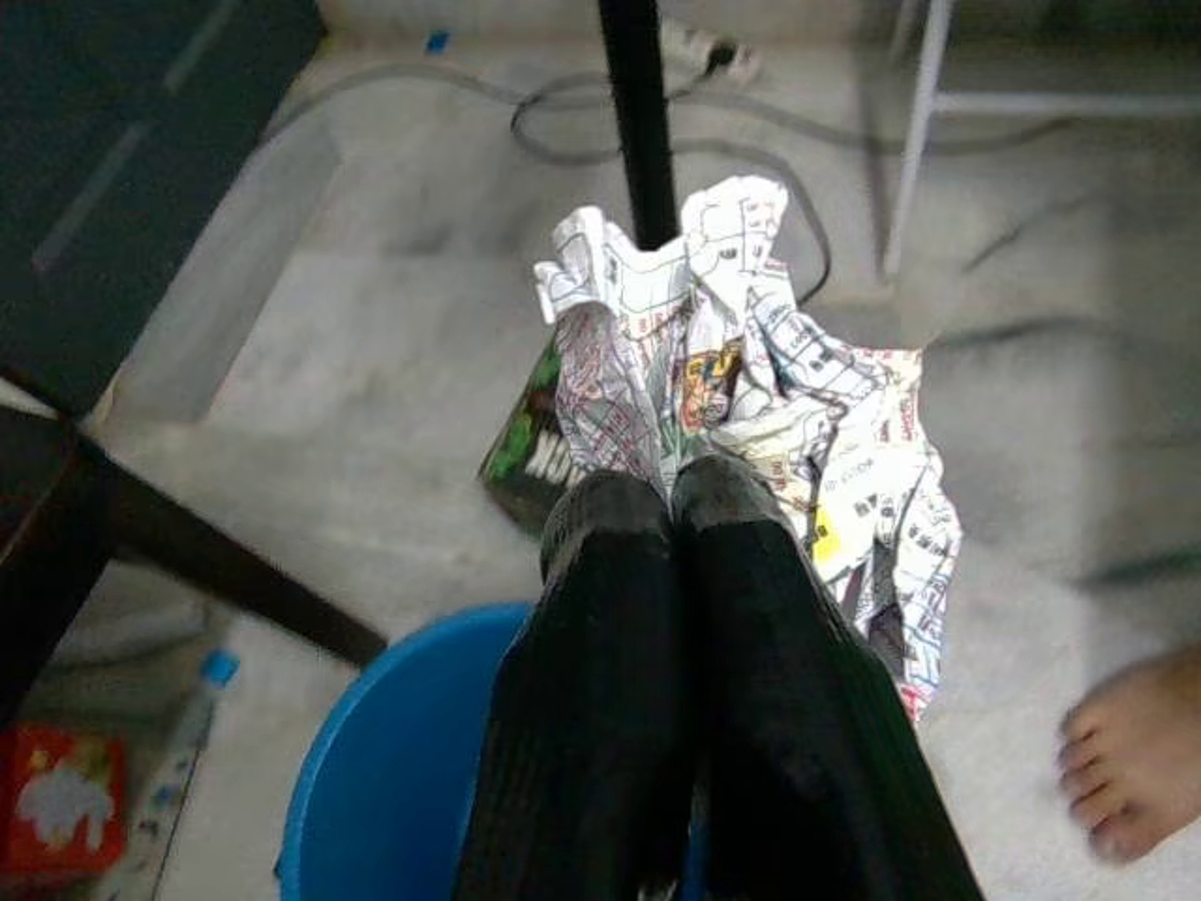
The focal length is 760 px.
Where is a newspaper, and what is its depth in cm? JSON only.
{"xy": [689, 351], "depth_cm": 11.2}
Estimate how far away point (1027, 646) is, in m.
0.679
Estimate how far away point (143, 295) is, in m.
0.992
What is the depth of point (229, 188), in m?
1.103
